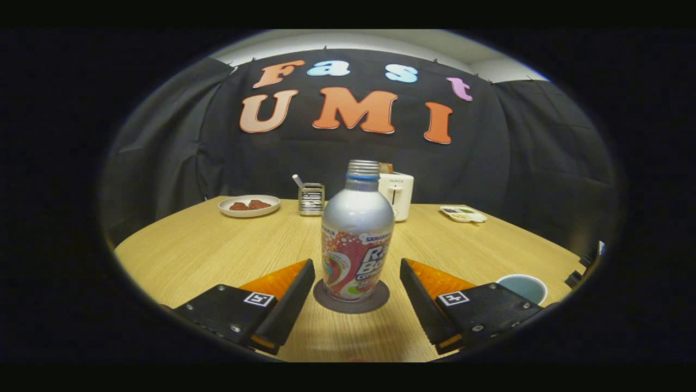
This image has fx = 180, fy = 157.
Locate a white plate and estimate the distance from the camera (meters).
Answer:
[249, 205], 0.503 metres
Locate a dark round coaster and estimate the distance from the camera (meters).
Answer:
[350, 305], 0.167 metres
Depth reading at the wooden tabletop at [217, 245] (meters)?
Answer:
0.261 metres
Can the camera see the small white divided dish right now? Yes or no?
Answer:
yes
